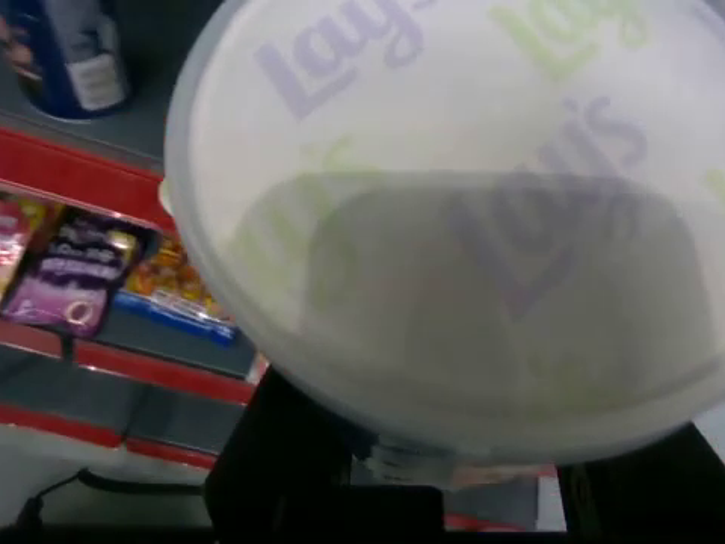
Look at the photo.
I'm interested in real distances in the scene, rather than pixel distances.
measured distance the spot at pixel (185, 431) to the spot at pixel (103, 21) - 35.1 inches
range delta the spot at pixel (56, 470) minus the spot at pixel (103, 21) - 29.4 inches
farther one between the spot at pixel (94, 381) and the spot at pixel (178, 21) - the spot at pixel (94, 381)
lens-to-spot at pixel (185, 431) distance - 40.5 inches
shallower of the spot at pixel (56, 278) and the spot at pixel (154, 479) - the spot at pixel (56, 278)
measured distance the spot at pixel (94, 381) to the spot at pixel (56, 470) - 7.9 inches
